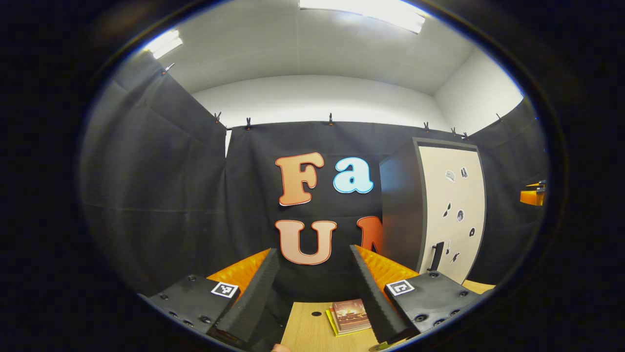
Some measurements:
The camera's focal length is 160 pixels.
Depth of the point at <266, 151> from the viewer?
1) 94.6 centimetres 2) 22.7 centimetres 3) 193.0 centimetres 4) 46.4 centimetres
1
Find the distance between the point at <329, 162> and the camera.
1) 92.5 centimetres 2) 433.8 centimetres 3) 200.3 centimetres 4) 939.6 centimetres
1
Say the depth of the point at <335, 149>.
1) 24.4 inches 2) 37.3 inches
2
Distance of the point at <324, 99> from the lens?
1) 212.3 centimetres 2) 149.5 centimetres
2
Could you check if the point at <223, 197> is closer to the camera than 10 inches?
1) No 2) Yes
1
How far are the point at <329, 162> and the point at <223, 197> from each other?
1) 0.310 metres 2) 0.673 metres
2
